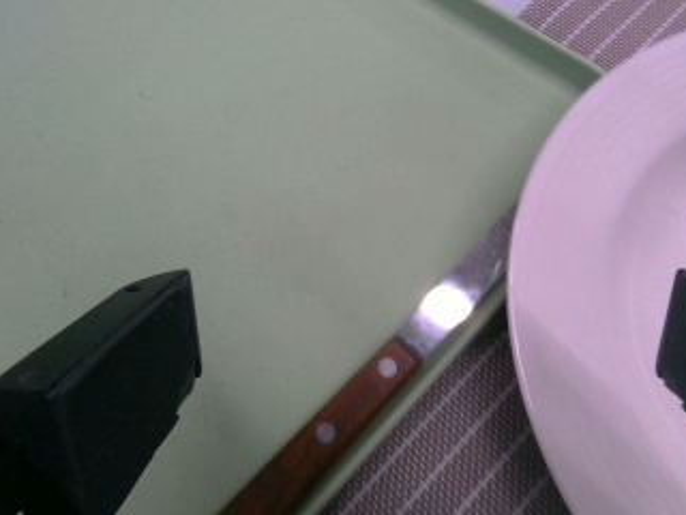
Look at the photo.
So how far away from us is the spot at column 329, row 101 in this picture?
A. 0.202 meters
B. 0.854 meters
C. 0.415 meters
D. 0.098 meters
A
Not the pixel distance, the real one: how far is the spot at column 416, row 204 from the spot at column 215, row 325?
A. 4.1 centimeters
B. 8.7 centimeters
B
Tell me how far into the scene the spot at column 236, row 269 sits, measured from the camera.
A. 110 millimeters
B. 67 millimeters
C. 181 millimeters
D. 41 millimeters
C
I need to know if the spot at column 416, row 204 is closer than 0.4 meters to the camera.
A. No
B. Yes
B
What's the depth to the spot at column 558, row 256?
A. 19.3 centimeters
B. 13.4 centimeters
B
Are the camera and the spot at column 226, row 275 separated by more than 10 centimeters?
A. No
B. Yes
B
